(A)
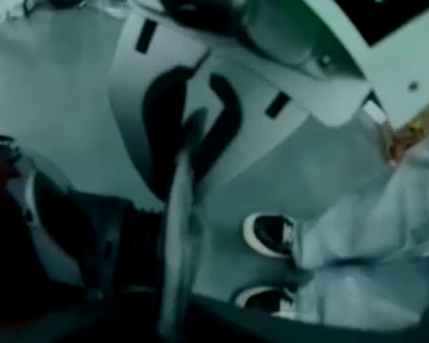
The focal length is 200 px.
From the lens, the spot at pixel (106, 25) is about 997 mm away.
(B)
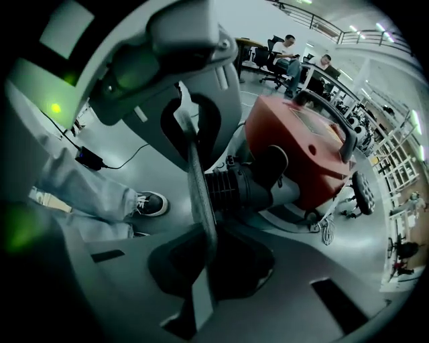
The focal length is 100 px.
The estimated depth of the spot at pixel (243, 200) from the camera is 95 mm.
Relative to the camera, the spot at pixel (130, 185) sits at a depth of 506 mm.
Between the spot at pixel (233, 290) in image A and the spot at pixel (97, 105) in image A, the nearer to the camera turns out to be the spot at pixel (233, 290) in image A.
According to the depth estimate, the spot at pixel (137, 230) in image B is 394 mm from the camera.
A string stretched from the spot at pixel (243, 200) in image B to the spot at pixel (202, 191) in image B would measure 42 mm.
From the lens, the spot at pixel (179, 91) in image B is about 69 mm away.
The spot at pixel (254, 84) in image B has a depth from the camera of 1533 mm.
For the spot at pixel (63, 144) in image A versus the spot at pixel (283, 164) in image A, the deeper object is the spot at pixel (283, 164) in image A.
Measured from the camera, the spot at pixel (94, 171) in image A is 529 mm away.
